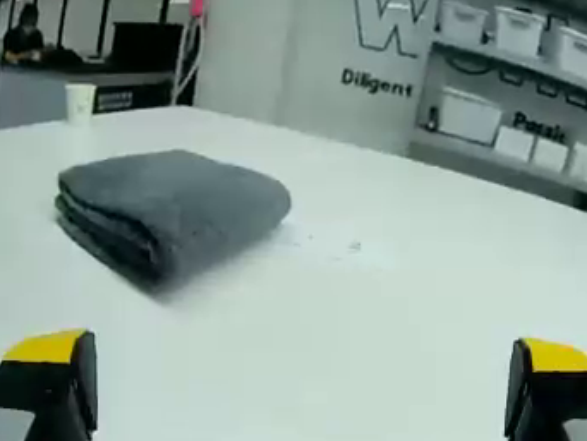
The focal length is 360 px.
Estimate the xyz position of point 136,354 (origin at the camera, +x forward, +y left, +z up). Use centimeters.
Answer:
(20.8, 9.9, -8.9)

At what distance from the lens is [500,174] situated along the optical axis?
221.7cm

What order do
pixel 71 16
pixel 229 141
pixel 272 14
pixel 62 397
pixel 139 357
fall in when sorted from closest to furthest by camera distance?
pixel 62 397, pixel 139 357, pixel 229 141, pixel 272 14, pixel 71 16

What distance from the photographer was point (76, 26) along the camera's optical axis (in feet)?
11.692

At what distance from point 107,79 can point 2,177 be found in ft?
6.645

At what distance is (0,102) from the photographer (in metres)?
1.935

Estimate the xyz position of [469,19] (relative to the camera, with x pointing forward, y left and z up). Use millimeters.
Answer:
(1670, -1020, 1112)

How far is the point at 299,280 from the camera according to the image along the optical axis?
1.079 ft

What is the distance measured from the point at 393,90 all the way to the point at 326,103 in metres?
0.506

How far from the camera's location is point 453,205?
0.623 m

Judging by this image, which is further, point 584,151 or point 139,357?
point 584,151

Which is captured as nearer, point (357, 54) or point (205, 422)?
point (205, 422)

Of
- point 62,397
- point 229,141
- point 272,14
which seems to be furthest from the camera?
point 272,14

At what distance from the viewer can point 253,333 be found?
0.253 metres

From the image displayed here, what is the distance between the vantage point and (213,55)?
255.6cm

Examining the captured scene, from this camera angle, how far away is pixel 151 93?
2486mm

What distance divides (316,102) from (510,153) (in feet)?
4.682

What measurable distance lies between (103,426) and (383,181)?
0.629 metres

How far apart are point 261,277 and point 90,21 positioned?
15.439ft

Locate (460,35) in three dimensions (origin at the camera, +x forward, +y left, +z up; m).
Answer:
(1.729, -0.972, 1.031)

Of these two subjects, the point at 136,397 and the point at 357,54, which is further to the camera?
the point at 357,54

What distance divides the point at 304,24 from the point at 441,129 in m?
1.267

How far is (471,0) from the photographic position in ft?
6.344
